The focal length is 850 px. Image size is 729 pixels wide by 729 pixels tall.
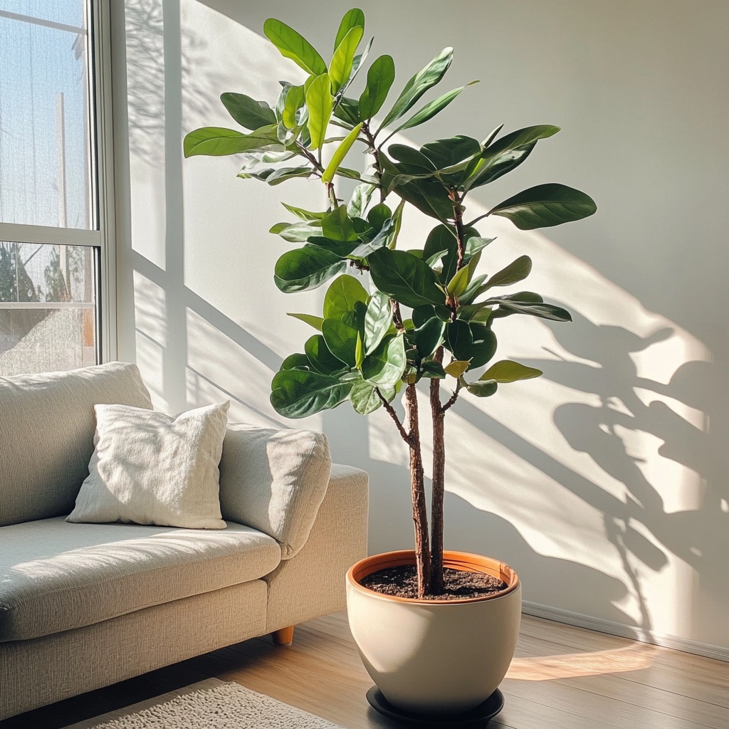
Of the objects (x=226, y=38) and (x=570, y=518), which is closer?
(x=570, y=518)

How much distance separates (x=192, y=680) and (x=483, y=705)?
0.80m

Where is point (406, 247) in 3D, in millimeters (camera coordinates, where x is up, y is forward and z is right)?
(433, 3145, 157)

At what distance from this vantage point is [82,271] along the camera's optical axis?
13.1 ft

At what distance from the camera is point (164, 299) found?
12.9 feet

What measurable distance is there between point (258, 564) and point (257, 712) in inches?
16.2

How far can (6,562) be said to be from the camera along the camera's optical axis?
212cm

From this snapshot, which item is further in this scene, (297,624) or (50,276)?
(50,276)

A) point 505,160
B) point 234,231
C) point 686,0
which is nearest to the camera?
point 505,160

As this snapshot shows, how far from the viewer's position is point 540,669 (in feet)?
7.96

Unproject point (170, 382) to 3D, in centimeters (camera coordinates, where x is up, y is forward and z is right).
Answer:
(-8, 391, -89)

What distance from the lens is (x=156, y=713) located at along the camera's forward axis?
2.11 meters

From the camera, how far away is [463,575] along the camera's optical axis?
2.24 metres

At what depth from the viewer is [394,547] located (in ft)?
10.5

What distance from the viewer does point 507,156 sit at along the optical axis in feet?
6.46

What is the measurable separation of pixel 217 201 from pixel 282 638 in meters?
1.94

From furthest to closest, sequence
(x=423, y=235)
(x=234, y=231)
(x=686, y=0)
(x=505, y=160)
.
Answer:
1. (x=234, y=231)
2. (x=423, y=235)
3. (x=686, y=0)
4. (x=505, y=160)

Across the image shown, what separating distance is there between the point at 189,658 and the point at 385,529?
1.01m

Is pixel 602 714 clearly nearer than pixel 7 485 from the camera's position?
Yes

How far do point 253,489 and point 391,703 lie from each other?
29.8 inches

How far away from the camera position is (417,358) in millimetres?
1970

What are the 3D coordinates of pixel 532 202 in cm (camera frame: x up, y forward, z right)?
(39, 203, 40)

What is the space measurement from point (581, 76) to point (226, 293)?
1.72 meters
